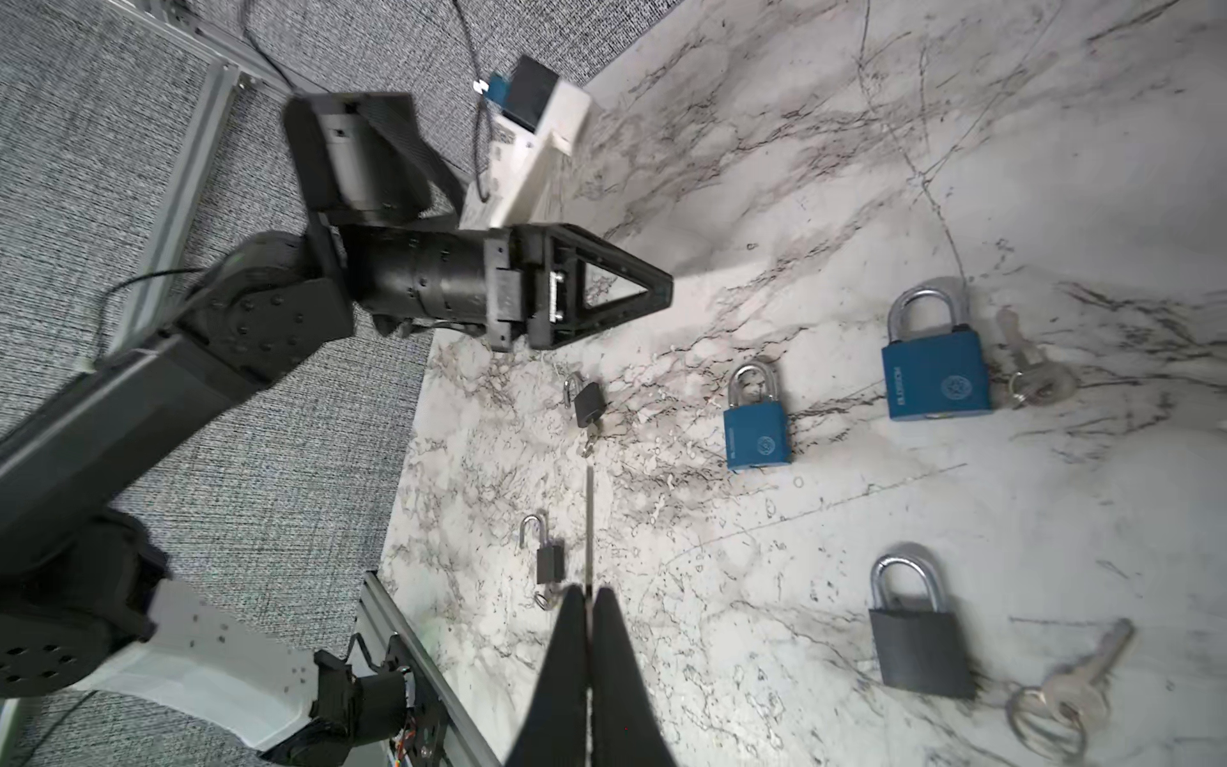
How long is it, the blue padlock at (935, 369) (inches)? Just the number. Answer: 2.5
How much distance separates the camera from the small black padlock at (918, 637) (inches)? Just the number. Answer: 7.1
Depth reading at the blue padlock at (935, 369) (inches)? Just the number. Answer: 7.6
